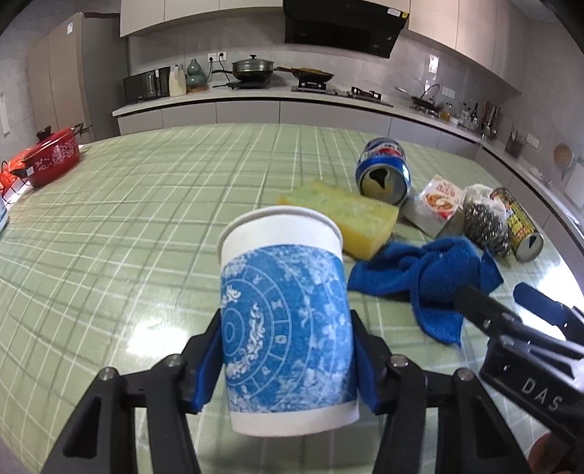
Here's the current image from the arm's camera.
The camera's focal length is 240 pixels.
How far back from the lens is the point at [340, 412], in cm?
Depth: 6.3 cm.
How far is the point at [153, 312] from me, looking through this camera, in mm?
Somewhere near 139 mm.
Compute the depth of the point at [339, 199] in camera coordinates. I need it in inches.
Around 8.4 in.
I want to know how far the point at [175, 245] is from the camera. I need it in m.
It's about 0.189 m away.
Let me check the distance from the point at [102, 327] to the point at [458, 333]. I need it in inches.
Close to 10.2 in.
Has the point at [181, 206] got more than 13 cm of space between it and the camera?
Yes.
